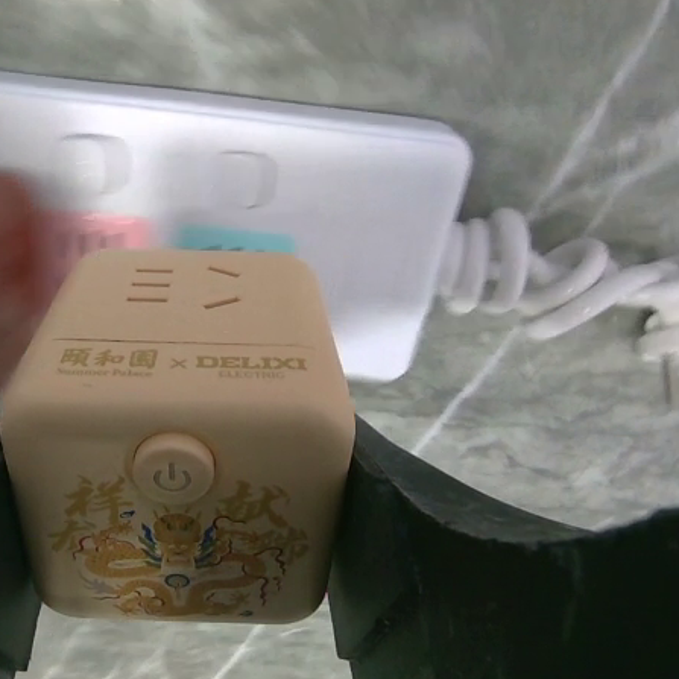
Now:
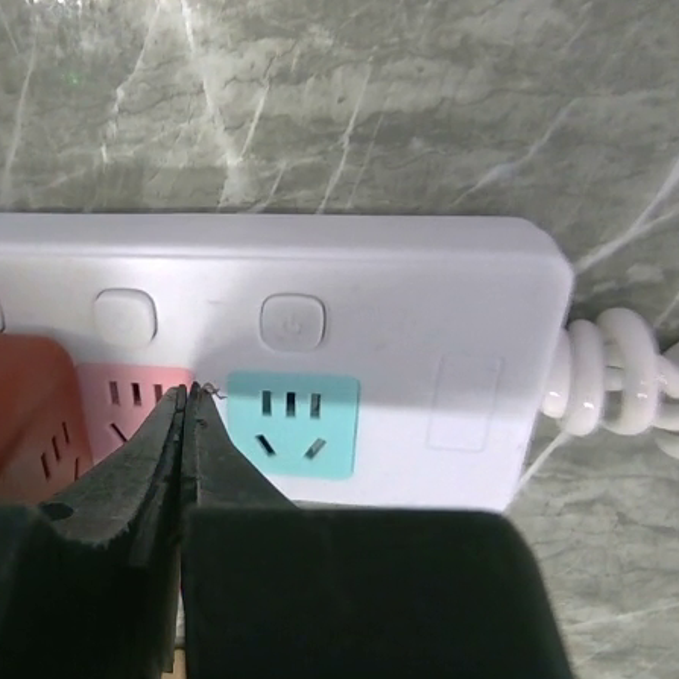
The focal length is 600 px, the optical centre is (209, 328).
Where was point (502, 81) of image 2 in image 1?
[437, 90]
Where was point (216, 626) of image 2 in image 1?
on the gripper
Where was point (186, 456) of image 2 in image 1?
on the gripper
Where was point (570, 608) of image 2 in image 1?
hidden
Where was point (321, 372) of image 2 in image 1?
moved
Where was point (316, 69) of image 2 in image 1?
[294, 66]
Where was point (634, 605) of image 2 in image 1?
hidden
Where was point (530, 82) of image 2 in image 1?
[458, 94]
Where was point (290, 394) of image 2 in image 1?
moved
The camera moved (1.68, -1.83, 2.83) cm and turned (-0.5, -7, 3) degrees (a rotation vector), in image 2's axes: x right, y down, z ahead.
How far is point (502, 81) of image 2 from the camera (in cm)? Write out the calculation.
Same point in image 1: (437, 90)
Lens distortion: small
With the camera's turn undone = (437, 90) rotated by (0.5, 7, -3) degrees = (512, 56)
Disparity in y = 56 − 81 = -25 px
Pixels from centre = 56 − 328 = -272 px
Depth = (focal length × move down − pixels from centre × move ahead) ÷ disparity = (600 × (-1.83) − (-272) × 2.83) ÷ (-25) = (-1098 − (-769.76)) ÷ (-25) = -328.24 ÷ (-25) = 13.1 cm
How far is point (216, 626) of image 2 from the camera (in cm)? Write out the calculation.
Same point in image 1: it moves with the camera, so can't triangulate
Depth by eye ≈ 3.0 cm
